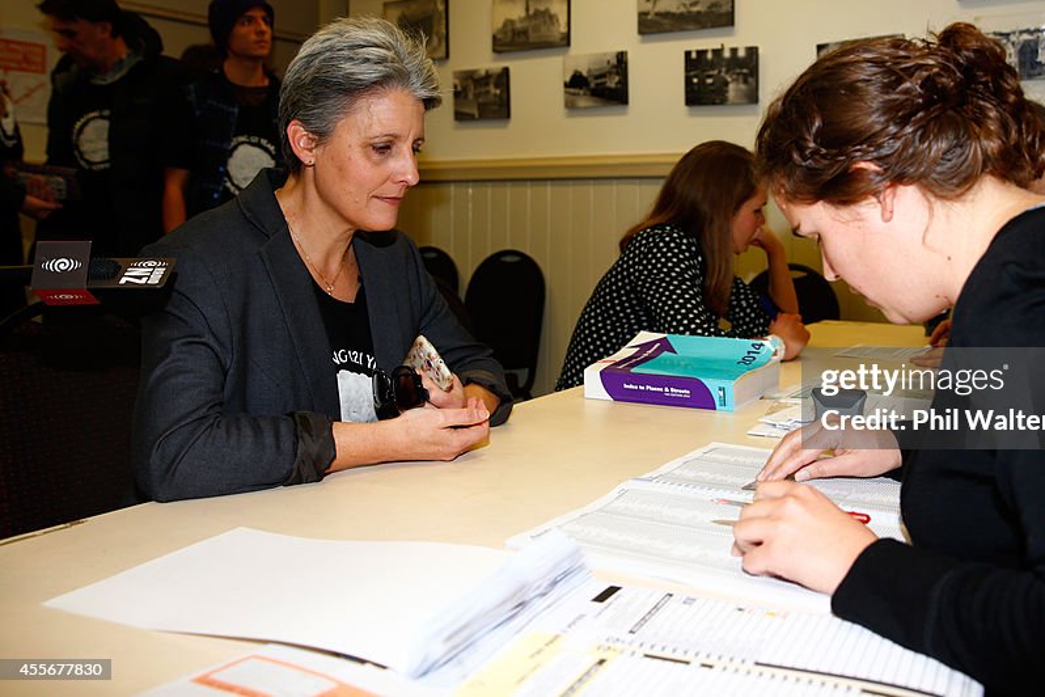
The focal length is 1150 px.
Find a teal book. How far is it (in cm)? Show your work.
Location: (686, 371)
Opposite edges: (583, 375), (781, 366)
Span in the image = √((781 - 583)² + (375 - 366)²) = 198 px
Real span ≈ 30.2 cm
Distance = focal length × real span / span in the image = 1150 × 30.2 / 198 = 175.4 cm
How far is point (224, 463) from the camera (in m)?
1.193
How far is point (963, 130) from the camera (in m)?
0.975
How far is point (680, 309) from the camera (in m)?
2.180
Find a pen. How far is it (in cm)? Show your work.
Location: (741, 505)
Opposite edges: (714, 503), (870, 516)
Span in the image = √((870 - 714)² + (516 - 503)²) = 157 px
Real span ≈ 15.3 cm
Distance = focal length × real span / span in the image = 1150 × 15.3 / 157 = 112.1 cm
